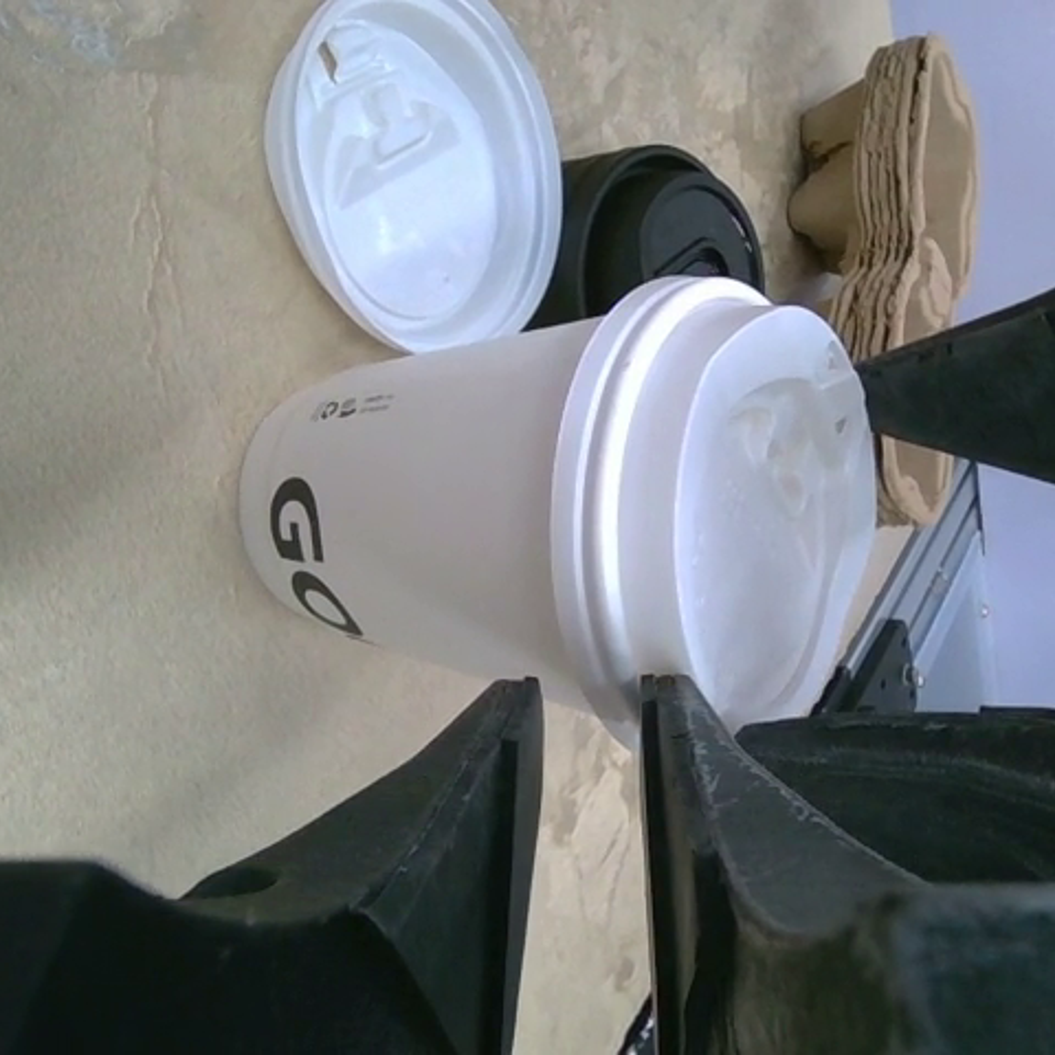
Operator: Which word wrongly describes where the black lid at pixel (x=658, y=220) is relative to the white lid at pixel (x=412, y=143), right or left?
Robot: left
Operator: Poking the white lid at pixel (x=412, y=143) so it drifts toward the black lid at pixel (x=658, y=220): right or left side, as the camera sees it?
Robot: left
Operator: If the camera were focused on the black lid at pixel (x=658, y=220), would switching to the white-lidded paper cup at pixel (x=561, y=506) mean focusing farther away?
Robot: no
Operator: Someone ordered these by distance from the lens, farthest first: the white-lidded paper cup, then the black lid at pixel (x=658, y=220). Is that wrong or correct?
Robot: wrong
